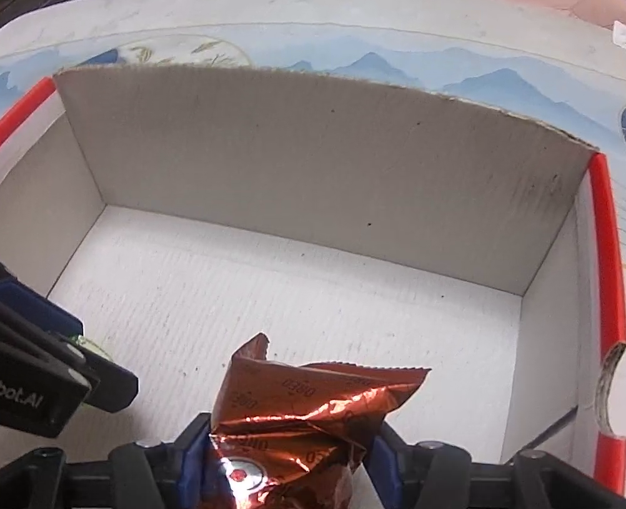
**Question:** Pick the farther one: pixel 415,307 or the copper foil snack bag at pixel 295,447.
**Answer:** Pixel 415,307, it's more distant.

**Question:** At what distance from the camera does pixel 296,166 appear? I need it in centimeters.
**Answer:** Roughly 23 centimeters.

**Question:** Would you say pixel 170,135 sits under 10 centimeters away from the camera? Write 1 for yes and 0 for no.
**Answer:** 0

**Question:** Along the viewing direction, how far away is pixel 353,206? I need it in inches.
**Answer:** Looks like 9 inches.

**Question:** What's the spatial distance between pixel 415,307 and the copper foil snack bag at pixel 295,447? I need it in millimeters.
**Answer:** 141 millimeters or so.

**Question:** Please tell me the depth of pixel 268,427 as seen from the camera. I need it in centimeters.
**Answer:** The depth is 12 centimeters.

